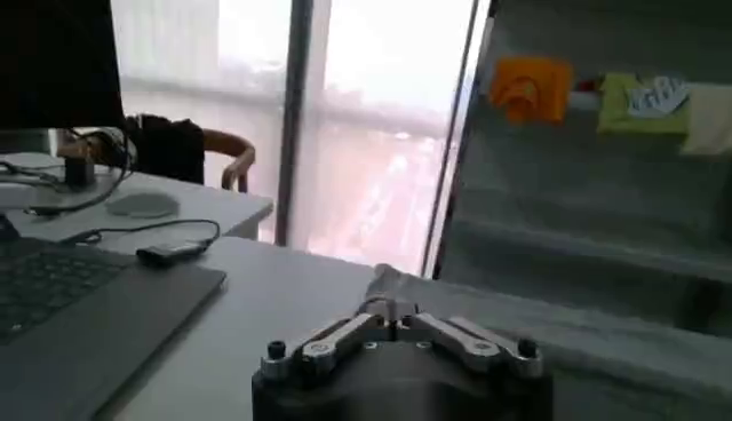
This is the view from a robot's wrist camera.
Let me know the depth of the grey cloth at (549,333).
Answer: Roughly 17.1 in
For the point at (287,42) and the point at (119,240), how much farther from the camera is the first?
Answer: Roughly 43.1 in
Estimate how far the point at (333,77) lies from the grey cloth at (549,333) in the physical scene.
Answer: Roughly 55.2 in
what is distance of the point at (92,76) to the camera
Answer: Roughly 27.9 in
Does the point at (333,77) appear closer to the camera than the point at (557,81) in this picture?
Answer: No
